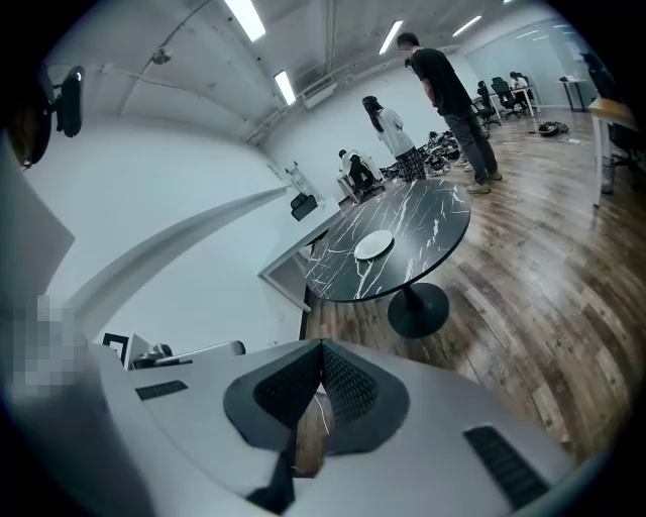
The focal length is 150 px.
Please compare pixel (333, 194) and pixel (268, 282) and say which is nearer to the camera.
[1] pixel (268, 282)
[2] pixel (333, 194)
=> 1
Depth to pixel (322, 184), please.
[1] 881 centimetres
[2] 429 centimetres
[3] 209 centimetres
=> 2
Estimate depth: pixel (398, 158).
[1] 185 centimetres
[2] 119 centimetres
=> 1
